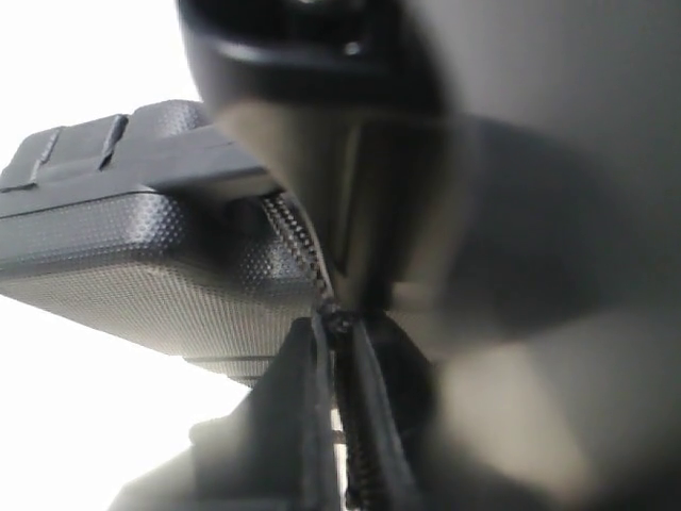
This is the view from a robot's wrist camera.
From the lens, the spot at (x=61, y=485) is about fourteen inches away.
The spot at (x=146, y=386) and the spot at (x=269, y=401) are thirteen inches apart.
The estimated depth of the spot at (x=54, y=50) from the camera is fourteen inches.
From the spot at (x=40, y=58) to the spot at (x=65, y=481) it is eleven inches.
